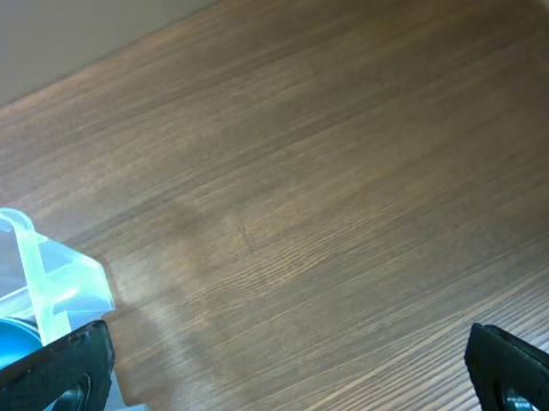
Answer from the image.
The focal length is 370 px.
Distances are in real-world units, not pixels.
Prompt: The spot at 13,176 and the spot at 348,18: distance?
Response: 48.6 centimeters

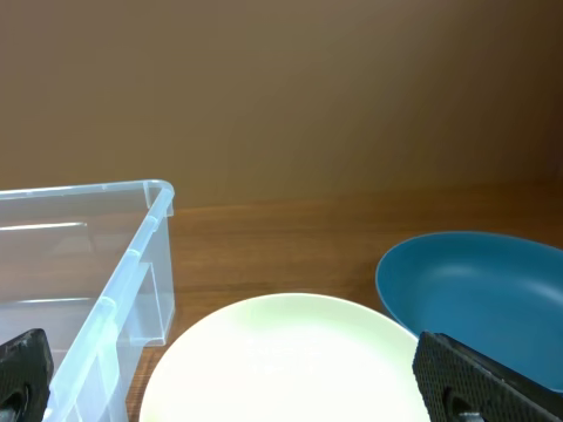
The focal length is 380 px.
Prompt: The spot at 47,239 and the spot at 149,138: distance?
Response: 24.6 centimeters

